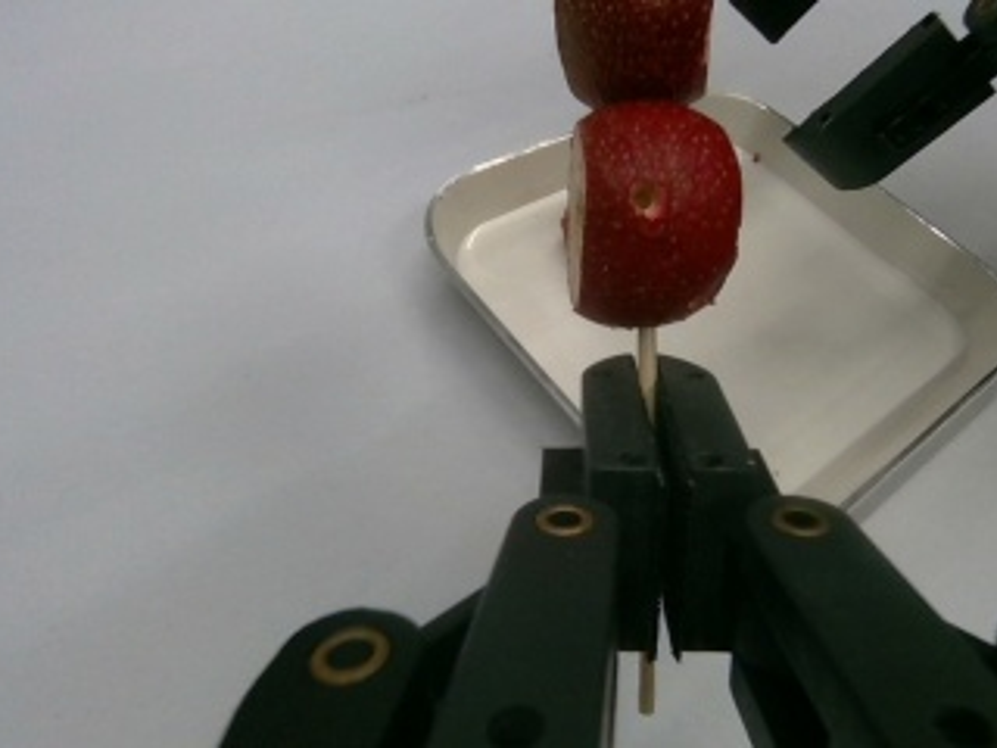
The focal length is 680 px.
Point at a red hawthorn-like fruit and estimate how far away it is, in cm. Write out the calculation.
Pixel: (652, 216)
Edge pixels: (652, 104), (652, 325)
Span in the image = 325 - 104 = 221 px
Real span ≈ 2.8 cm
Depth = focal length × real span / span in the image = 680 × 2.8 / 221 = 8.6 cm
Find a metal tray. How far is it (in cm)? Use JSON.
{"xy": [855, 338], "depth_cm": 21.9}
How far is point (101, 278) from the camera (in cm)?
20.0
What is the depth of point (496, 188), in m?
0.23
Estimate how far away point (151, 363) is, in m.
0.18
